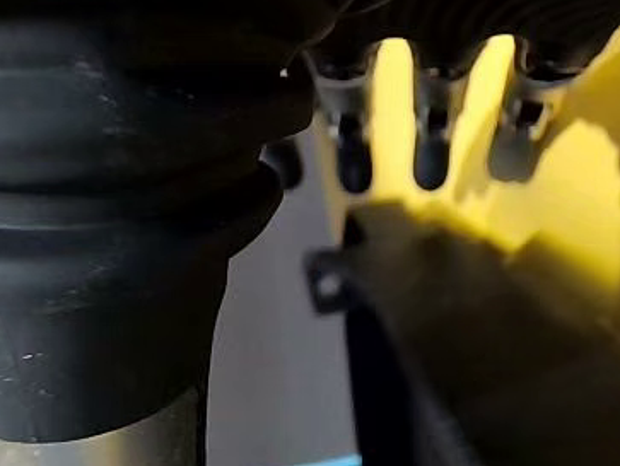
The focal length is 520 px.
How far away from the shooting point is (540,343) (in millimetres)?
111

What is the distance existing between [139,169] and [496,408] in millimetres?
78

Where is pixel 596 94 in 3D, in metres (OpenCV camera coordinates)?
(0.065, -0.031, 0.111)

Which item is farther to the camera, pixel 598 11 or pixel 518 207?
pixel 518 207

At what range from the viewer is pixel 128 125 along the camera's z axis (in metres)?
0.049

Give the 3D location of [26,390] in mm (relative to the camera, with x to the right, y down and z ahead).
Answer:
(-34, 19, 66)

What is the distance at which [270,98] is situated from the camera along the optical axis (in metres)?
0.057

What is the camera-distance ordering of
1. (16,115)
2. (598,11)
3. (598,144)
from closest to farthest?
(16,115) < (598,11) < (598,144)

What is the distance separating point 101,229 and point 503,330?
93 millimetres

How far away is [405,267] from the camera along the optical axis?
153 millimetres

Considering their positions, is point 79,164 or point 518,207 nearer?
point 79,164

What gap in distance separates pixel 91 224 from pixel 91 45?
0.061 ft

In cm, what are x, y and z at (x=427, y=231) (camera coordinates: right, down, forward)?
(4.1, 0.0, 17.6)

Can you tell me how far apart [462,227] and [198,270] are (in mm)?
131

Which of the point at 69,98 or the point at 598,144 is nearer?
the point at 69,98

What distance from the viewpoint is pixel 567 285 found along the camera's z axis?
128mm

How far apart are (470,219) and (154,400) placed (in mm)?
129

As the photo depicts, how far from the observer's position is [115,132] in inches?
1.92

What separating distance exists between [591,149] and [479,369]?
57 mm

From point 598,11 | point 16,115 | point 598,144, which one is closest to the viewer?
point 16,115

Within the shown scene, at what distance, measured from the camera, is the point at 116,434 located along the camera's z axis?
7.1cm

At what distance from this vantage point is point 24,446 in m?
0.070

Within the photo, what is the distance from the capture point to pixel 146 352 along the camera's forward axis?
67mm
